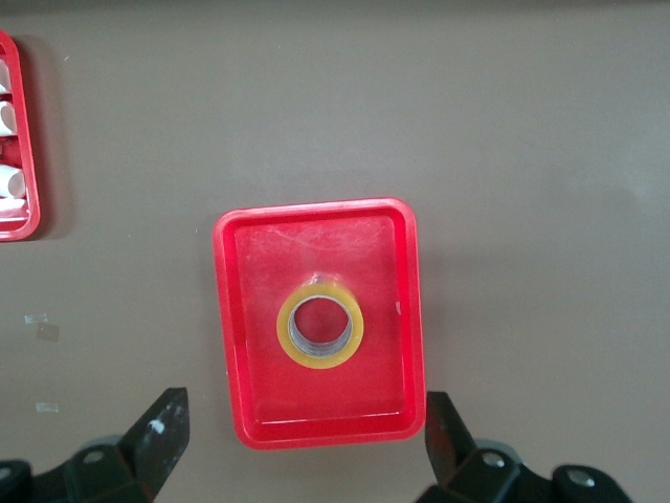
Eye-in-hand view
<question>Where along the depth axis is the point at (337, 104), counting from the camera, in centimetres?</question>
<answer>54.0 centimetres.</answer>
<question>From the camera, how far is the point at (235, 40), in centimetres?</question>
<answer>53.1 centimetres.</answer>
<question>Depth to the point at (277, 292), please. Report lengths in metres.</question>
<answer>0.566 metres.</answer>
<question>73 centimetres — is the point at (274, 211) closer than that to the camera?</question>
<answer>Yes.</answer>
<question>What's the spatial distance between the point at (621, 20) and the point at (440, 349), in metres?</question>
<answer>0.500 metres.</answer>
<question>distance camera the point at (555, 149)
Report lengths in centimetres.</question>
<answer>54.6 centimetres.</answer>
